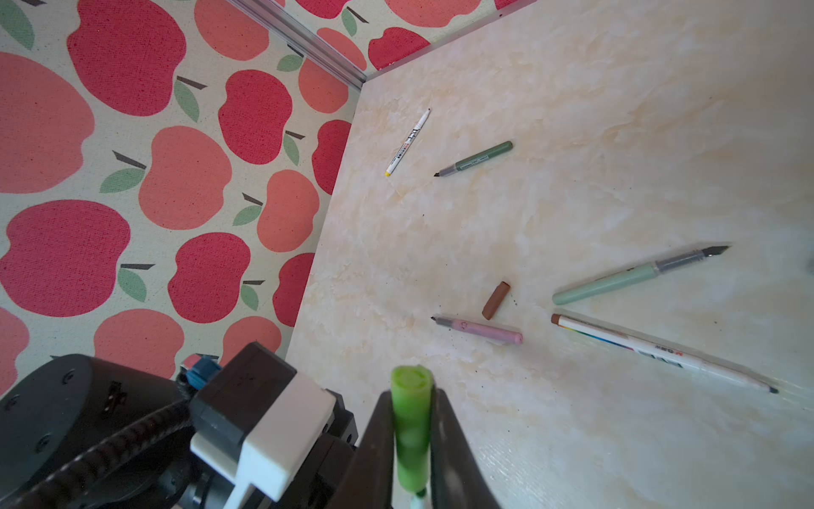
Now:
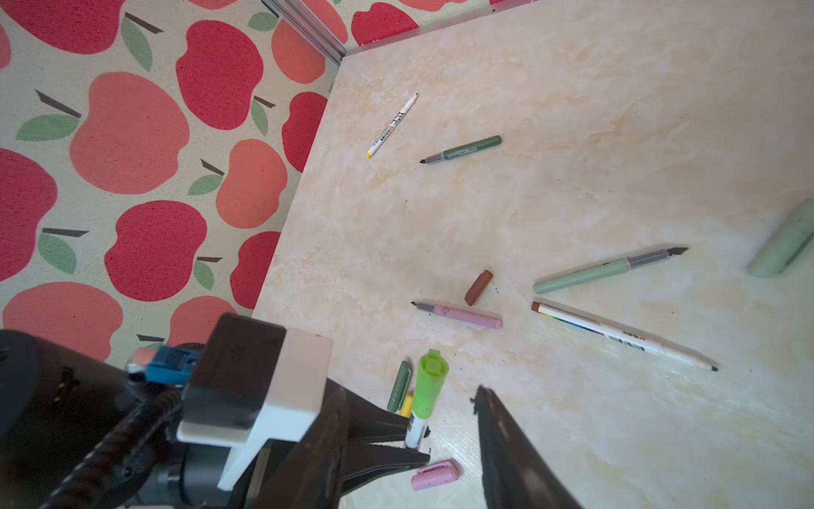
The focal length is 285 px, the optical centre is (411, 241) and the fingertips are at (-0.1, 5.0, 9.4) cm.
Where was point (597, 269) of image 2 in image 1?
[621, 275]
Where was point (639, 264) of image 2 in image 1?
[669, 268]
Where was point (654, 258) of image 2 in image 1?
[687, 260]
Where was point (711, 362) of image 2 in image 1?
[768, 382]
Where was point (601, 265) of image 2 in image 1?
[625, 271]
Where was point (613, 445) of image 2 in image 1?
[653, 477]
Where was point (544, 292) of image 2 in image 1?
[565, 303]
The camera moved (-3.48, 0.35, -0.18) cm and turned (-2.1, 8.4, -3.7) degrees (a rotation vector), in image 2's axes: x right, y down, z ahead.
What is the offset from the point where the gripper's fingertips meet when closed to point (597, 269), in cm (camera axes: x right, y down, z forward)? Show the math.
In image 1: (621, 275)
Lens distortion: small
Corrected for the turn = (621, 275) rotated by (2.1, -8.4, 3.7) degrees = (560, 273)
Parallax in x = 560 − 597 = -37 px
Pixels from centre = 560 − 411 = 149 px
Depth = (focal length × move right − pixels from centre × move ahead) ÷ parallax = (285 × (-3.48) − 149 × (-0.18)) ÷ (-37) = (-991.8 − (-26.82)) ÷ (-37) = -964.98 ÷ (-37) = 26.1 cm
Right of the camera ≈ 17.0 cm
Down from the camera ≈ 2.4 cm
From the fingertips = (right, down, depth) − fingertips = (17.0, 2.4, 26.1) − (-0.1, 5.0, 9.4) = (17.1, -2.6, 16.7) cm
Between the fingers? no
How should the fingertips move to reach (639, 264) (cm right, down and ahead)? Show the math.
In image 1: (669, 268)
Lens distortion: small
Corrected for the turn = (669, 268) rotated by (2.1, -8.4, 3.7) degrees = (599, 269)
Parallax in x = 599 − 639 = -40 px
Pixels from centre = 599 − 411 = 188 px
Depth = (focal length × move right − pixels from centre × move ahead) ÷ parallax = (285 × (-3.48) − 188 × (-0.18)) ÷ (-40) = (-991.8 − (-33.84)) ÷ (-40) = -957.96 ÷ (-40) = 23.9 cm
Right of the camera = (x − centre x) × depth ÷ focal length = (639 − 411) × 23.9 ÷ 285 = 19.1 cm
Down from the camera = (y − centre y) × depth ÷ focal length = (264 − 241) × 23.9 ÷ 285 = 1.9 cm
From the fingertips = (right, down, depth) − fingertips = (19.1, 1.9, 23.9) − (-0.1, 5.0, 9.4) = (19.2, -3.1, 14.5) cm
Between the fingers? no
